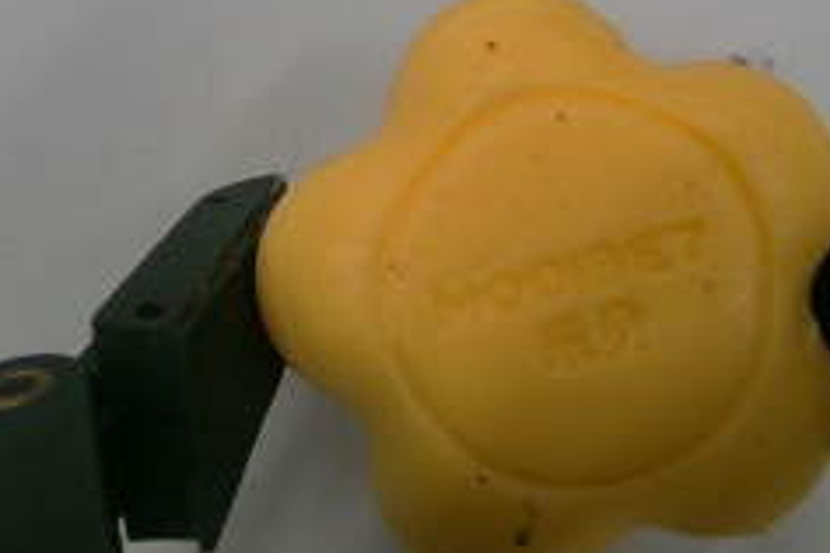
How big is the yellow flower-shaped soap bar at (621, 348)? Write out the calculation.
Real size ≈ 5.9 cm
Edges: (422, 35), (738, 532)
Size in the image = sqrt((738 - 422)^2 + (532 - 35)^2) = 589 px
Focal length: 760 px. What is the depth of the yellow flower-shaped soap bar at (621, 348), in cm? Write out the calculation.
Depth = focal length * real size / size in the image = 760 * 5.9 / 589 = 7.6 cm
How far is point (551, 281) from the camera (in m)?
0.070
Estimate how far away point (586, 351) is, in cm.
7.0
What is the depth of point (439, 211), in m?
0.070
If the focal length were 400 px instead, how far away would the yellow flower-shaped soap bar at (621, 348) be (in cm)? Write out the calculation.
Depth = focal length * real size / size in the image = 400 * 5.9 / 589 = 4.0 cm
